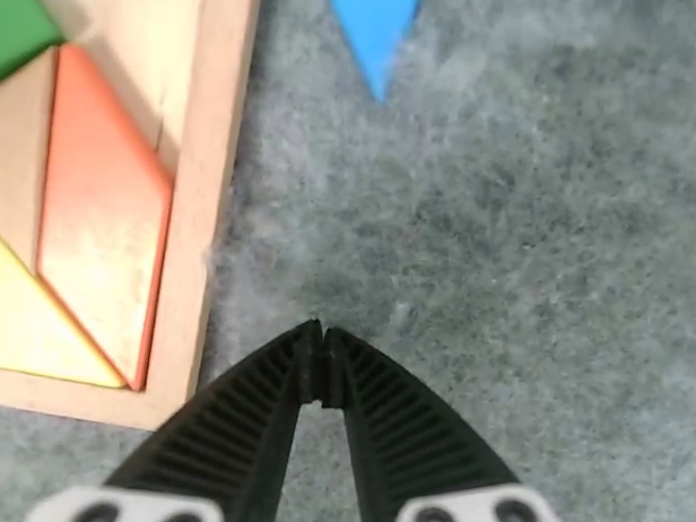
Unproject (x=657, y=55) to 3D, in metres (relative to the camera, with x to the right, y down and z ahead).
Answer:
(0.070, -0.046, 0.113)

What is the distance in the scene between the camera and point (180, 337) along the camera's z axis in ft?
0.390

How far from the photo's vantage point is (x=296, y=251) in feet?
0.401

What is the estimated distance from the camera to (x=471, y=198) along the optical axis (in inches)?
4.74

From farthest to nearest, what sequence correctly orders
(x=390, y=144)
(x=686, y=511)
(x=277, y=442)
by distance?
(x=686, y=511) → (x=390, y=144) → (x=277, y=442)

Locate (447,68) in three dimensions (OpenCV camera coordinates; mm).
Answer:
(22, -43, 113)

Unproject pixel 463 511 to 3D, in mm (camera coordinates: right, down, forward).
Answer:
(17, 36, 73)

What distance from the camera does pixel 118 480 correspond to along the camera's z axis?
78 millimetres

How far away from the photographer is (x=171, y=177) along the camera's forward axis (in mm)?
112

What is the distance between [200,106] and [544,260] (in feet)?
0.285

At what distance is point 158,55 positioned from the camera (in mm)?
110

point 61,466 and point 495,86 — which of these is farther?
point 61,466

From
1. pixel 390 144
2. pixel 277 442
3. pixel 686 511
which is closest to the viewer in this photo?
pixel 277 442

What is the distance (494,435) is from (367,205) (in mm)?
71

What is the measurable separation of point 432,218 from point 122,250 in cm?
7.0

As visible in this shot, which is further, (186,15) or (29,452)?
(29,452)

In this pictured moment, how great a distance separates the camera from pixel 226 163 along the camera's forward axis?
111 millimetres

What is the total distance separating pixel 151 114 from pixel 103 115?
0.010 meters

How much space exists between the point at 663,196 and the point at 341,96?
0.081 m

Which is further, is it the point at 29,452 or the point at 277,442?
the point at 29,452

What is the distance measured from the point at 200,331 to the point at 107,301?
0.069 feet

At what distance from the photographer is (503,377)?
0.132 m

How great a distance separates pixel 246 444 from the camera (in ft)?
0.287
